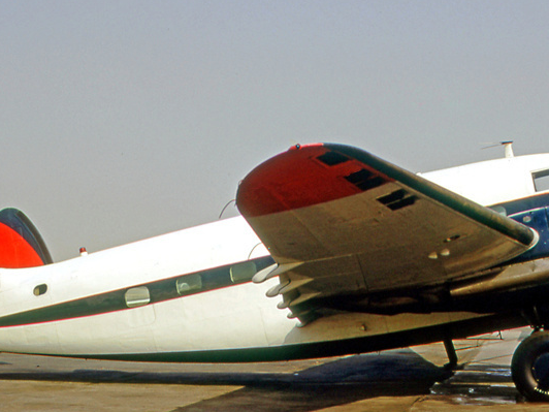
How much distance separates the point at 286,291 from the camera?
1014 centimetres

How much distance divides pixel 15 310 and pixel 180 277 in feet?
10.7

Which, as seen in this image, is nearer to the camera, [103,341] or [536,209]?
[536,209]

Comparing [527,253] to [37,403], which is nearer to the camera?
[527,253]

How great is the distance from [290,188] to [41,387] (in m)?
8.02

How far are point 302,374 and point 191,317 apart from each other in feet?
12.7

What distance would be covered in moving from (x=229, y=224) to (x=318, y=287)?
8.97 ft

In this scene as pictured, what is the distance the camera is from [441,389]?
11260 millimetres

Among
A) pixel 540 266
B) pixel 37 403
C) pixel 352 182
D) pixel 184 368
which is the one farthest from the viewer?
pixel 184 368

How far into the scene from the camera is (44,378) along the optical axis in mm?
14772

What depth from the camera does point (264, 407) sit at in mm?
10185

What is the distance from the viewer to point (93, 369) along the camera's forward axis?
16919 millimetres

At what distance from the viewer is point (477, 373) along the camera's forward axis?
1343 centimetres

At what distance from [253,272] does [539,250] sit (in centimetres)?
423

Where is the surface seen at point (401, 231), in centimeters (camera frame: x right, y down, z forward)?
(140, 29, 847)

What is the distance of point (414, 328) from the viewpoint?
10.9 meters

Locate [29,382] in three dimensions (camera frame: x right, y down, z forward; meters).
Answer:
(-4.46, 3.22, 14.10)

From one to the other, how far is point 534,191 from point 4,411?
7.77 metres

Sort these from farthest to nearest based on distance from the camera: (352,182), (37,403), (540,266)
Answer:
(37,403)
(540,266)
(352,182)

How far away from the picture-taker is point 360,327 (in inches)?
434

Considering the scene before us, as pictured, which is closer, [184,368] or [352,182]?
[352,182]

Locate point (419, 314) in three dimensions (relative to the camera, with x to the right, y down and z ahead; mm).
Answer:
(2015, 1508, 10692)

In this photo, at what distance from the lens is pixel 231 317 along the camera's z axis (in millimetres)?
11670
